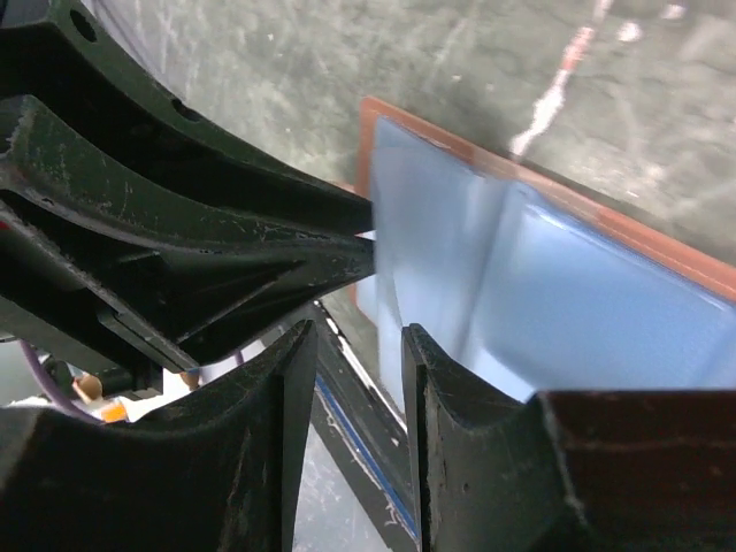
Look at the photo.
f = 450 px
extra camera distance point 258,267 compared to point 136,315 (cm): 2.1
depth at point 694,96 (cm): 9.3
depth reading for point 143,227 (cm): 10.3
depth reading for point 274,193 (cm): 16.5
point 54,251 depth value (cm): 9.7
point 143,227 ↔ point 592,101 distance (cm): 11.2
